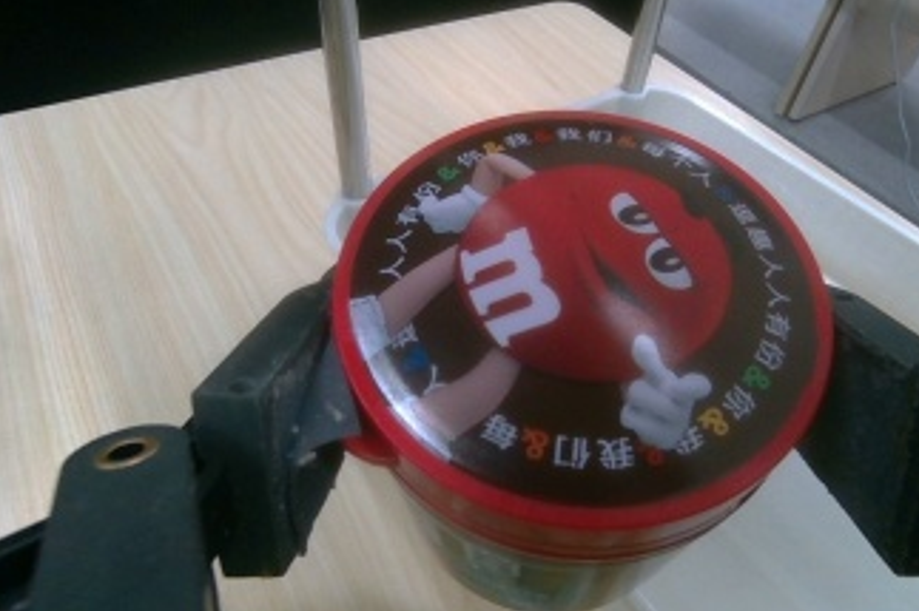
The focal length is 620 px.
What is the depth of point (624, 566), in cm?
7.7
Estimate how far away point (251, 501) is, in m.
0.068
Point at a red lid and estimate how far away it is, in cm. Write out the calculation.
Location: (584, 308)
Opposite edges: (337, 331), (829, 331)
Size in the image = 829 − 337 = 492 px
True size ≈ 6.3 cm
Distance from the camera = focal length × true size / size in the image = 620 × 6.3 / 492 = 7.9 cm
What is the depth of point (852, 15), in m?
1.495
